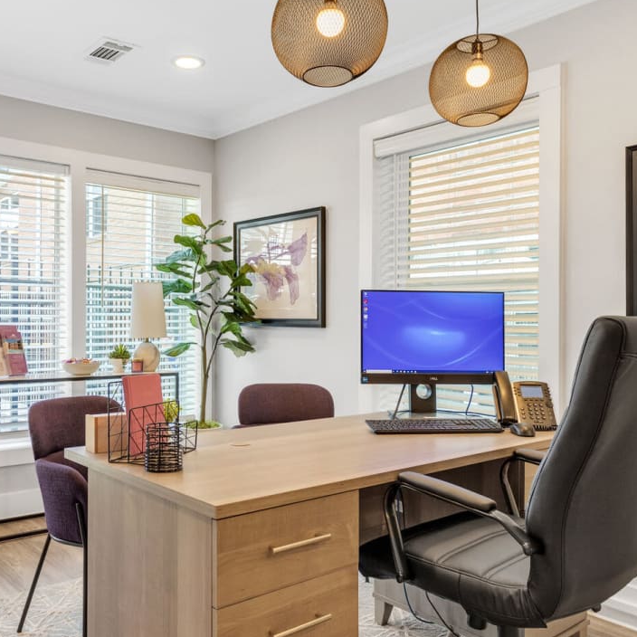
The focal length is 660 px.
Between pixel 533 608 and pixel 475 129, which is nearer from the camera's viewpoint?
pixel 533 608

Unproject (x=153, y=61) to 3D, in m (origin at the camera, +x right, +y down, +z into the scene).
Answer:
(-0.92, -1.42, 3.63)

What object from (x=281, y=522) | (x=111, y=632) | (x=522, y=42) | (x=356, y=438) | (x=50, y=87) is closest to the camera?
(x=281, y=522)

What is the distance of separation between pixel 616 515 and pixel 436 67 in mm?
1590

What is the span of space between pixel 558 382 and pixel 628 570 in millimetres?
1369

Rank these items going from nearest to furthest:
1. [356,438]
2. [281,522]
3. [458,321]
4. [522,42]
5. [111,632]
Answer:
1. [281,522]
2. [111,632]
3. [356,438]
4. [458,321]
5. [522,42]

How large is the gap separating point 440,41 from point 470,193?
0.77 metres

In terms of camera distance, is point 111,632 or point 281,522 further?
point 111,632

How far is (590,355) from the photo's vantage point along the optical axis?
139cm

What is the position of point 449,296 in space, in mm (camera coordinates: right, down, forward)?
(501, -85, 2578)

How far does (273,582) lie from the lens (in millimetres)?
1421

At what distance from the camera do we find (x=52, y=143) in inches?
159

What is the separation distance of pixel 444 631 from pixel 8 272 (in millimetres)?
3091

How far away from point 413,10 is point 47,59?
1972mm

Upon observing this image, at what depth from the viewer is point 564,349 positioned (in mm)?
2905

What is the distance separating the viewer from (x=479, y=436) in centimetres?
219

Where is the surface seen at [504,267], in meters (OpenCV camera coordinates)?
(0.88, -0.24, 3.19)

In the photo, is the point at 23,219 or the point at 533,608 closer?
the point at 533,608

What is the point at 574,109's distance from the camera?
2878mm

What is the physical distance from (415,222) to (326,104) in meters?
1.00

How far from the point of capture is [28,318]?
399 centimetres

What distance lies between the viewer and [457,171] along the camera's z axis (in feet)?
11.1

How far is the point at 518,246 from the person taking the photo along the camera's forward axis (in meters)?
3.13
